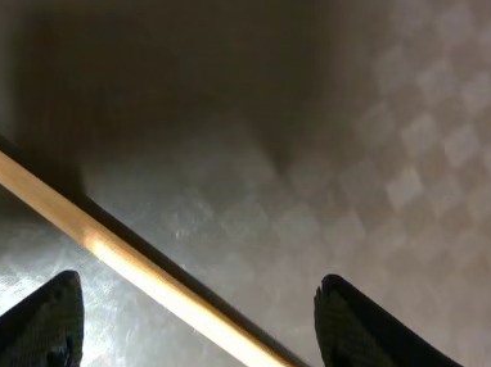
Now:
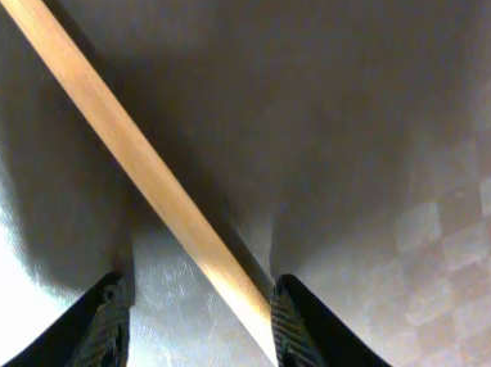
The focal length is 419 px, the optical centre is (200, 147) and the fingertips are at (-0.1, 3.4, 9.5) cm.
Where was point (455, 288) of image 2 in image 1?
[390, 270]
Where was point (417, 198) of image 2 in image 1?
[338, 211]
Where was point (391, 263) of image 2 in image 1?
[333, 266]
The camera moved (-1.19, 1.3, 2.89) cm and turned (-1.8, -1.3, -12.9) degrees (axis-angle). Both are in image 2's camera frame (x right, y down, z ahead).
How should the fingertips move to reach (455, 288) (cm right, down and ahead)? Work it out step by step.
Same point in image 1: (390, 270)
Lens distortion: small
Corrected for the turn = (390, 270) rotated by (1.8, 1.3, 12.9) degrees = (369, 297)
Parallax in x = 369 - 455 = -86 px
Pixels from centre = 369 - 200 = 169 px
Depth = (focal length · move right - pixels from centre · move ahead) / parallax = (419 · (-1.19) - 169 · 2.89) / (-86) = (-498.61 - 488.41) / (-86) = -987.02 / (-86) = 11.5 cm
Right of the camera = (x - centre x) · depth / focal length = (455 - 200) · 11.5 / 419 = 7.0 cm
Down from the camera = (y - centre y) · depth / focal length = (288 - 147) · 11.5 / 419 = 3.9 cm
From the fingertips = (right, down, depth) - fingertips = (7.0, 3.9, 11.5) - (-0.1, 3.4, 9.5) = (7.1, 0.5, 2.0) cm
Between the fingers? no
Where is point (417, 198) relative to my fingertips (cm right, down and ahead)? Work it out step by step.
Same point in image 1: (338, 211)
Lens distortion: small
Corrected for the turn = (338, 211) rotated by (1.8, 1.3, 12.9) degrees = (331, 228)
Parallax in x = 331 - 417 = -86 px
Pixels from centre = 331 - 200 = 131 px
Depth = (focal length · move right - pixels from centre · move ahead) / parallax = (419 · (-1.19) - 131 · 2.89) / (-86) = (-498.61 - 378.59) / (-86) = -877.2 / (-86) = 10.2 cm
Right of the camera = (x - centre x) · depth / focal length = (417 - 200) · 10.2 / 419 = 5.3 cm
Down from the camera = (y - centre y) · depth / focal length = (198 - 147) · 10.2 / 419 = 1.2 cm
From the fingertips = (right, down, depth) - fingertips = (5.3, 1.2, 10.2) - (-0.1, 3.4, 9.5) = (5.4, -2.2, 0.7) cm
Between the fingers? no
